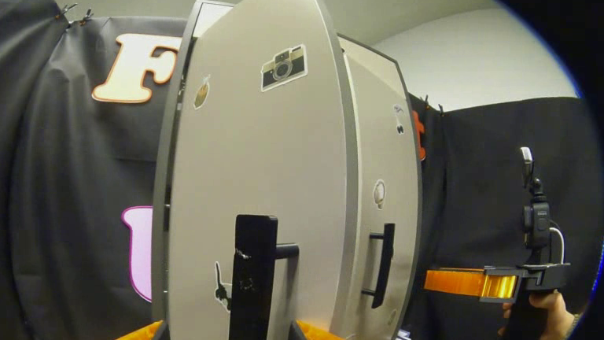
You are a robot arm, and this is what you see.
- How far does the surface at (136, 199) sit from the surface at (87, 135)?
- About 23.7 centimetres.
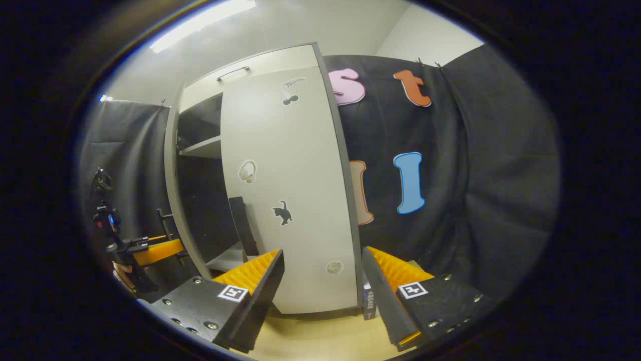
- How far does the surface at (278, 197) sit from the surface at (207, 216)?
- About 37.7 centimetres.
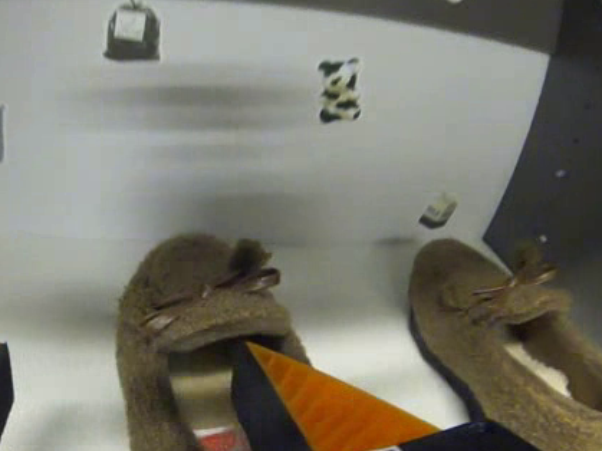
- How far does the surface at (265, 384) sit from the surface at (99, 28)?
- About 22.4 centimetres.
